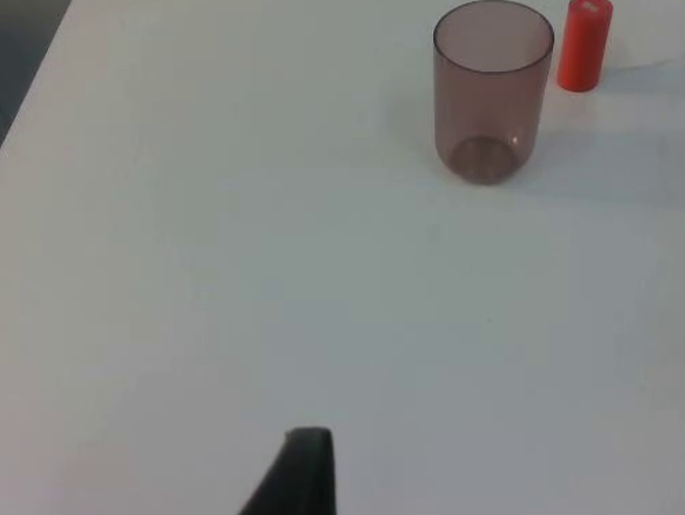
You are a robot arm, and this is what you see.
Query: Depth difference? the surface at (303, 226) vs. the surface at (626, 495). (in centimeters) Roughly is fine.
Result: 12 cm
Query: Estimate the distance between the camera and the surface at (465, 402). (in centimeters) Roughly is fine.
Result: 44 cm
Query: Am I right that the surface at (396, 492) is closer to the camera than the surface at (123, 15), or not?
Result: Yes
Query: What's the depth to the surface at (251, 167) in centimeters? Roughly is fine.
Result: 56 cm
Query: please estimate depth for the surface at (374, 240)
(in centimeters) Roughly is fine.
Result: 52 cm
